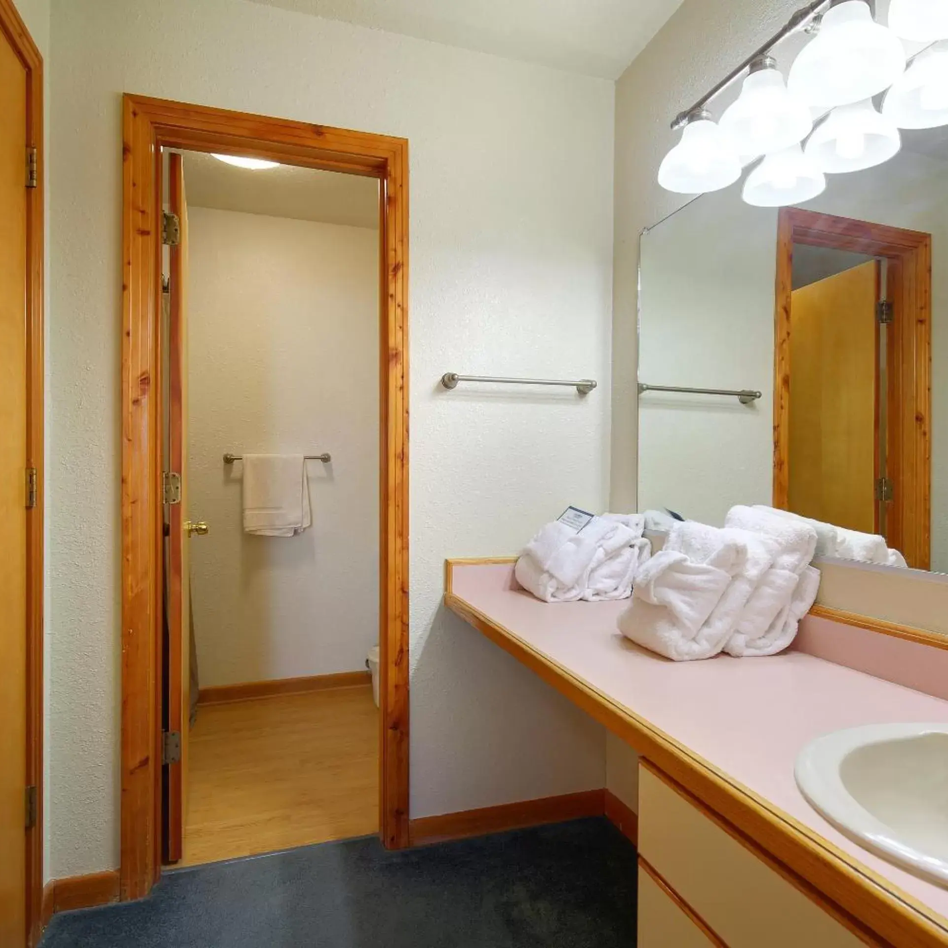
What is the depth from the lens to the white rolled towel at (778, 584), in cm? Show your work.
Edges: (768, 507), (767, 656)
Actual span across the view ≈ 28.6 cm
Span in the image = √((768 - 767)² + (656 - 507)²) = 149 px
Focal length ≈ 630 px
Depth = focal length · actual span / span in the image = 630 · 28.6 / 149 = 120.9 cm
